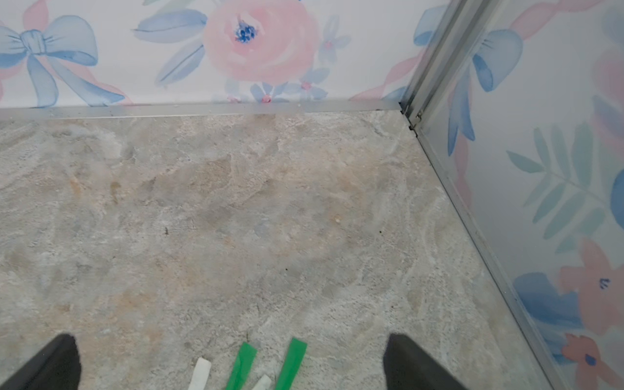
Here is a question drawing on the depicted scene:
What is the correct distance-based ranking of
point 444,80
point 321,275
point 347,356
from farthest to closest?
1. point 444,80
2. point 321,275
3. point 347,356

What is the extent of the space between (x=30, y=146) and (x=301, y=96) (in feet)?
1.14

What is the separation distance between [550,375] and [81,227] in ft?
1.41

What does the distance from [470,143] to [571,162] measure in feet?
0.35

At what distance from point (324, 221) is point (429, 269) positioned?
10.4 cm

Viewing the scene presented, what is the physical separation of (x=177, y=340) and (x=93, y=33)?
0.32 meters

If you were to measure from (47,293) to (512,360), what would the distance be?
0.39 m

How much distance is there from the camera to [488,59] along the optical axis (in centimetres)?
41.4

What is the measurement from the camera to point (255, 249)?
31.8cm

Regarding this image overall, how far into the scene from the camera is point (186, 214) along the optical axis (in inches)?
12.64

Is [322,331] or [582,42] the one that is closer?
[322,331]

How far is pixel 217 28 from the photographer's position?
1.180ft

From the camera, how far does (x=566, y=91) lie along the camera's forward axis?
0.34 metres

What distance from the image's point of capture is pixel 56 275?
0.26 meters

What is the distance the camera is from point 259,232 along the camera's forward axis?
12.94 inches

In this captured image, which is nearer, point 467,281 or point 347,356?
point 347,356

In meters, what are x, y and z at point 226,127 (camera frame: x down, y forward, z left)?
(-0.080, 0.400, 0.110)

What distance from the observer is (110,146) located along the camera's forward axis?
1.137 feet

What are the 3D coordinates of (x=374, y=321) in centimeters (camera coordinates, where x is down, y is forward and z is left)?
(9.9, 30.7, -4.9)

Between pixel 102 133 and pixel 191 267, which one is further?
pixel 102 133

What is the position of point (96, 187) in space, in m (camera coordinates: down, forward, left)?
(-0.006, 0.313, 0.231)

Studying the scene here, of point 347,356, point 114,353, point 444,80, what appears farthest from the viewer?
point 444,80

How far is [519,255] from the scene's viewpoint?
39.8 cm
